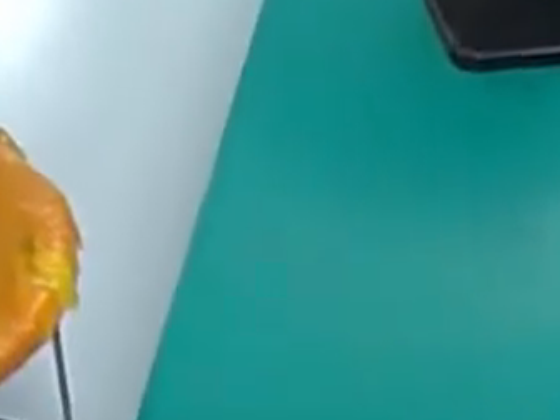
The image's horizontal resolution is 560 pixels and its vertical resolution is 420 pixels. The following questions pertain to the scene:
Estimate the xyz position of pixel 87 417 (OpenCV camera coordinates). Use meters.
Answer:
(-0.371, 0.403, 2.579)

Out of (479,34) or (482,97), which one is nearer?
(479,34)

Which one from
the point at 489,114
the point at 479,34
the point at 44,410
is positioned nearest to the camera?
the point at 479,34

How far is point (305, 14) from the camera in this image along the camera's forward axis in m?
0.834

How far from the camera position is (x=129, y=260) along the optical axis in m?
2.505

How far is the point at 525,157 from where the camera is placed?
2.406 feet

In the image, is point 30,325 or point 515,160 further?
point 30,325

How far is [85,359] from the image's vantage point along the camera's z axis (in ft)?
8.422

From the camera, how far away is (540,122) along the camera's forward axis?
72.8 centimetres

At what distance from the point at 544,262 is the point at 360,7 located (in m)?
0.199

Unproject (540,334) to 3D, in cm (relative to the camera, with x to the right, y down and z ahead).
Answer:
(14.8, 7.1, 72.8)

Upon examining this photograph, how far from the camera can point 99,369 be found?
2576 millimetres

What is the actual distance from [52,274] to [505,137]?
0.340m

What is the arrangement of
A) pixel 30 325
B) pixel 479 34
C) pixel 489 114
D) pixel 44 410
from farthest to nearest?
pixel 44 410, pixel 30 325, pixel 489 114, pixel 479 34

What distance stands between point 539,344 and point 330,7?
251 millimetres

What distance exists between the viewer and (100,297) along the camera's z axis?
8.248ft

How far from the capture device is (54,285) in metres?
0.905

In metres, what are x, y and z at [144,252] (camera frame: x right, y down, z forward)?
(-0.256, 0.080, 2.503)

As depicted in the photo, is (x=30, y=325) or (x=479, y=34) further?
(x=30, y=325)

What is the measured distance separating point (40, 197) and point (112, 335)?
64.88 inches

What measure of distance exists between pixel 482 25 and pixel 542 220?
124mm

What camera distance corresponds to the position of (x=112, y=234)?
2475mm

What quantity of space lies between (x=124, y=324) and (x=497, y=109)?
6.135 feet
